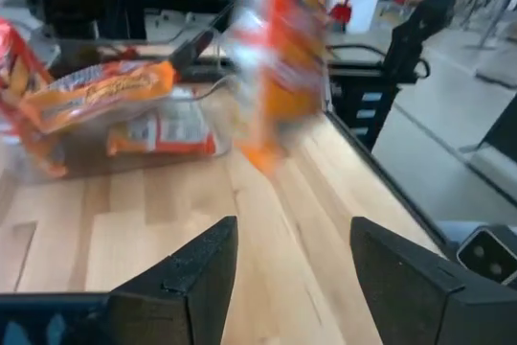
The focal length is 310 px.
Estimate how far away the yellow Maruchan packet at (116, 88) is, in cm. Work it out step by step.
Real size: about 13.0 cm
Edge pixels: (29, 117), (173, 70)
Apparent size = sqrt((173 - 29)^2 + (117 - 70)^2) = 151 px
Distance from the camera = focal length * real size / apparent size = 310 * 13.0 / 151 = 26.7 cm
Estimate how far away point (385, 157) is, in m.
2.051
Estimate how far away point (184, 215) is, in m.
0.294
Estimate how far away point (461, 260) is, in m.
0.278
